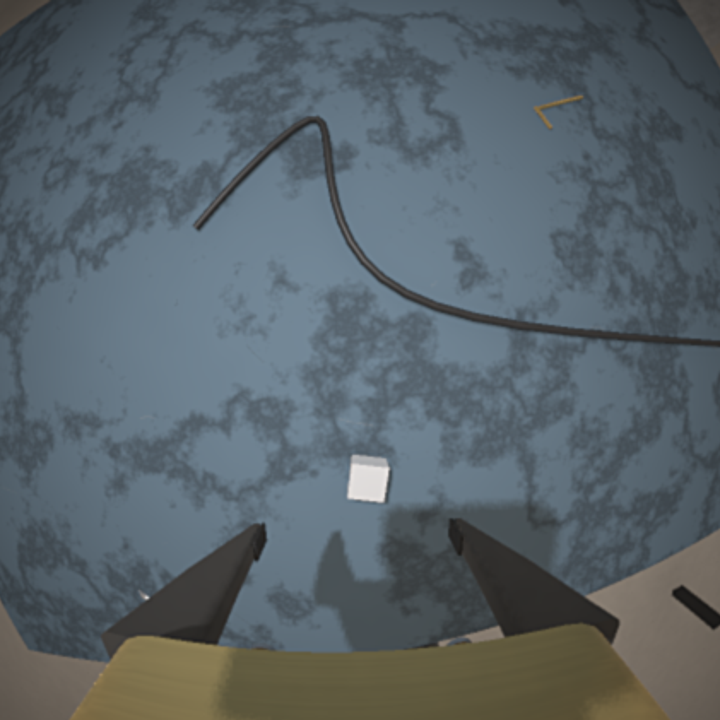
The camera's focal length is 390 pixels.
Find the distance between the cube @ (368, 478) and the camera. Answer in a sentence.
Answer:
Its depth is about 9.6 inches.
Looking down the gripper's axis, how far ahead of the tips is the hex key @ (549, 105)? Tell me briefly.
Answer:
Estimated 5.2 inches.
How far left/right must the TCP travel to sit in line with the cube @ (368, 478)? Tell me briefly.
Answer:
0.3 inches right, more or less.
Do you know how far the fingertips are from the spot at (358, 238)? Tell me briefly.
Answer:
7.5 inches away.
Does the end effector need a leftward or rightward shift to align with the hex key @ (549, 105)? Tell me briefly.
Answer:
Right, as far as I can tell.
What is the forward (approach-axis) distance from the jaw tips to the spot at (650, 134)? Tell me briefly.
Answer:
5.3 inches along the approach axis.
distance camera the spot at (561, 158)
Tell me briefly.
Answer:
Roughly 9.3 inches.
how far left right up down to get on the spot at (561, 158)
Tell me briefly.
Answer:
Roughly 6.4 inches right and 8.7 inches up.
